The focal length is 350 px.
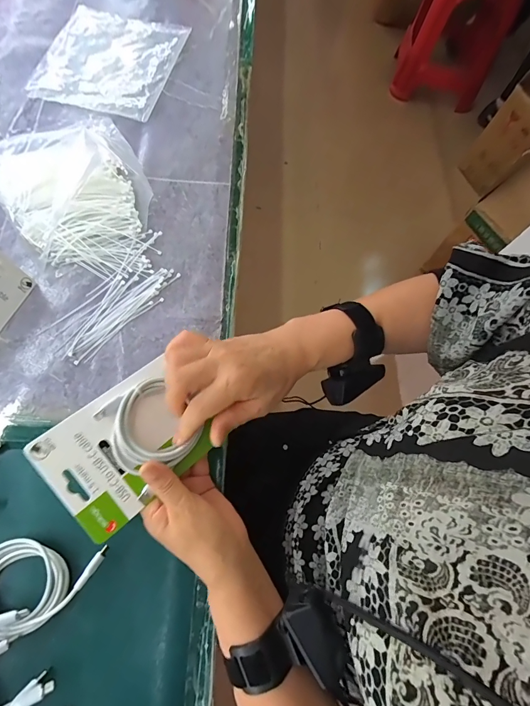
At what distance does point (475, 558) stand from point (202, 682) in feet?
0.890

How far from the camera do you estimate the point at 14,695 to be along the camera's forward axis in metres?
0.276

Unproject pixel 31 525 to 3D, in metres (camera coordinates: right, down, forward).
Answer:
(-0.233, 0.172, 0.328)

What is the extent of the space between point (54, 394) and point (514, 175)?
1234 mm

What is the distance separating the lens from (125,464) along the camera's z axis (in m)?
0.292

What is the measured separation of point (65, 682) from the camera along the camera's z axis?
0.292 meters

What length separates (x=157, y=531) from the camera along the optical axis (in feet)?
0.942

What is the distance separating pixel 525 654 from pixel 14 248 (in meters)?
0.575

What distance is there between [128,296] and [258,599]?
34.7cm

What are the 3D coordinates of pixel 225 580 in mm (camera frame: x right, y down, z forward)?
(-33, 187, 279)

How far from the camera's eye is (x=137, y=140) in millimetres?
511

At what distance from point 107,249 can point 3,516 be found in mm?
318

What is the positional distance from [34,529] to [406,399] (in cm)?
108.0

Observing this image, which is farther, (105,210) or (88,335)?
(105,210)

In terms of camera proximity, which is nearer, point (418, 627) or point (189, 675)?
point (418, 627)

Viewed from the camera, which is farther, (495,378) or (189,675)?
(189,675)

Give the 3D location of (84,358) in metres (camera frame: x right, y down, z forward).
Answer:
(-0.207, 0.007, 0.390)

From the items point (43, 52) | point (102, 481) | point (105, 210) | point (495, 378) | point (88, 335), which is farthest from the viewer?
point (43, 52)

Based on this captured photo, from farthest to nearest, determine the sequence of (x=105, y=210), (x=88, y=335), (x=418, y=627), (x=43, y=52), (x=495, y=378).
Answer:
(x=43, y=52), (x=105, y=210), (x=88, y=335), (x=495, y=378), (x=418, y=627)

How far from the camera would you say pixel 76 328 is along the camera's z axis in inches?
15.88

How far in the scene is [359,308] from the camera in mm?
360

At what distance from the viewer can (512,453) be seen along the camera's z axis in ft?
0.649

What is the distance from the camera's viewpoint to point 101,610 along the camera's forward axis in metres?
0.320
